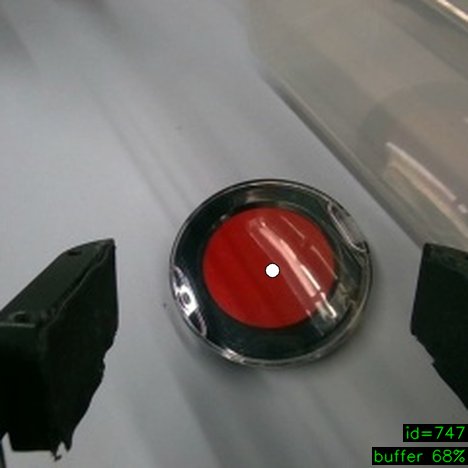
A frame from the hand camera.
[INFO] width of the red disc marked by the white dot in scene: 40 millimeters.
